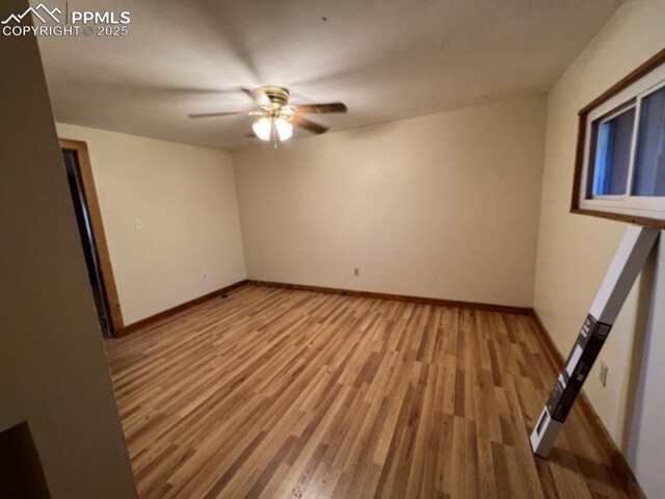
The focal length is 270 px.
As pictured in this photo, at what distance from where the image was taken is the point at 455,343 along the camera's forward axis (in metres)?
2.56

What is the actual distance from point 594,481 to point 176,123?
4.11 metres

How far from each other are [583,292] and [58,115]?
14.4 ft

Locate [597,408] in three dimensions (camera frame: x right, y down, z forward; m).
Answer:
(1.52, 0.91, 1.56)

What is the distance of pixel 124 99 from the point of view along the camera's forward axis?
218 cm

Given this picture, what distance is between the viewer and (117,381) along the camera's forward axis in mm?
2273

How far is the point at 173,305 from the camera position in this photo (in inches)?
145

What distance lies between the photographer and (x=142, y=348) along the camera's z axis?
2.80m

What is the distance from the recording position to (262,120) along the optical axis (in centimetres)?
215

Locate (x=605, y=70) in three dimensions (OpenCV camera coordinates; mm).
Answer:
(1590, -1045, 1584)

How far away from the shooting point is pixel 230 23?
136cm

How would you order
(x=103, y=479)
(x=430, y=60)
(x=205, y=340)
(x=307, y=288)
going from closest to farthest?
(x=103, y=479)
(x=430, y=60)
(x=205, y=340)
(x=307, y=288)

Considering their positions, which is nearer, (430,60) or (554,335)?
(430,60)

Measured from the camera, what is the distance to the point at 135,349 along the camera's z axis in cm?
279

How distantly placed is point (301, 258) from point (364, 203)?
136 cm

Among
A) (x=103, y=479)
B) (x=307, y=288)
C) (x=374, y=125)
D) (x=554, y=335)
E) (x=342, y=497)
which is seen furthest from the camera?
(x=307, y=288)

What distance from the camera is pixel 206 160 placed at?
4.09 metres

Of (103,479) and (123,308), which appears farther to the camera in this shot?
(123,308)

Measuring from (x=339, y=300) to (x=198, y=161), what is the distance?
2.88 metres

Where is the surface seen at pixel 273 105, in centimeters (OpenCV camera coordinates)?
(-47, -115, 216)

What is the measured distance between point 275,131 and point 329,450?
230cm

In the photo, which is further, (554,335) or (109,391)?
(554,335)

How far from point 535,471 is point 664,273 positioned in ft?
3.58
